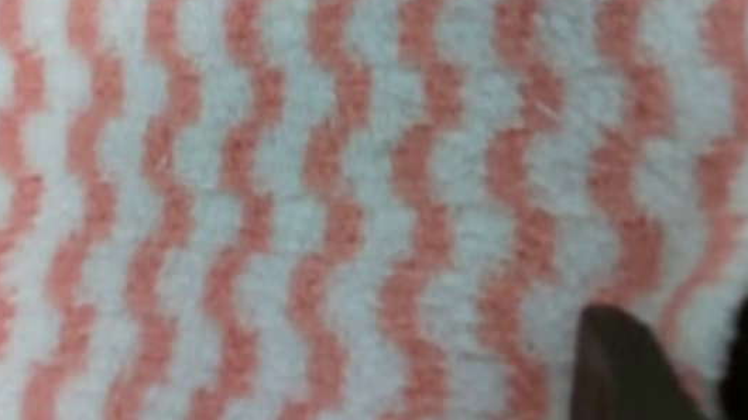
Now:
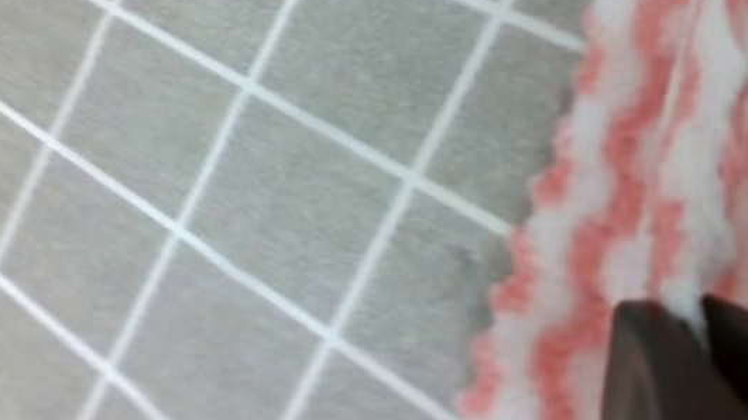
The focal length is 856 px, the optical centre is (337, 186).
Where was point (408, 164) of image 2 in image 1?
out of view
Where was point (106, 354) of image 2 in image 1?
out of view
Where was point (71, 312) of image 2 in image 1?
out of view
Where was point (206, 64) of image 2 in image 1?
out of view
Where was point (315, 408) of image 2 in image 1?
out of view
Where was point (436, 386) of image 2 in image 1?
out of view
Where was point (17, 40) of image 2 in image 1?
out of view
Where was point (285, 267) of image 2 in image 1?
out of view
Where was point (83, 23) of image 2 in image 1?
out of view
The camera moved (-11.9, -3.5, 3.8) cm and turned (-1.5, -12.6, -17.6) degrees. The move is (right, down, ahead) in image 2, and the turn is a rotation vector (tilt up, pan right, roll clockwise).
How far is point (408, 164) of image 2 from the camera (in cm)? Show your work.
In image 1: out of view, so can't triangulate
Estimated depth ≈ 17.8 cm
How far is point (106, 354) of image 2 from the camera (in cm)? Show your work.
In image 1: out of view, so can't triangulate
Estimated depth ≈ 20.8 cm
